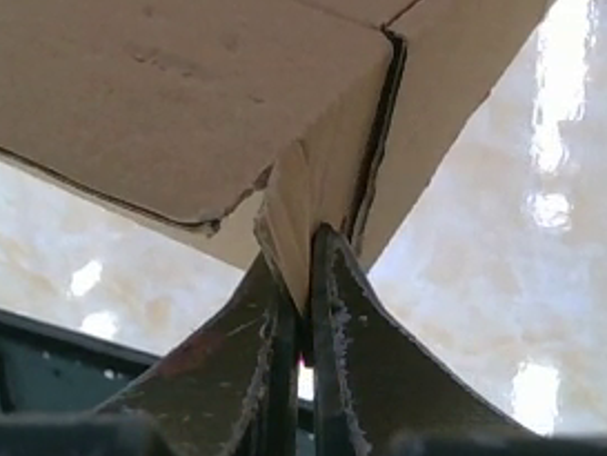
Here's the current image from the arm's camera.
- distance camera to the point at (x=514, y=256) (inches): 14.2
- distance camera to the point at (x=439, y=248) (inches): 14.7
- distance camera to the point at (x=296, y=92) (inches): 5.4
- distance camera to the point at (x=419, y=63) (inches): 6.5
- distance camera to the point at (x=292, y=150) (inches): 5.0
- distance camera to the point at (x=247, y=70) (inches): 5.6
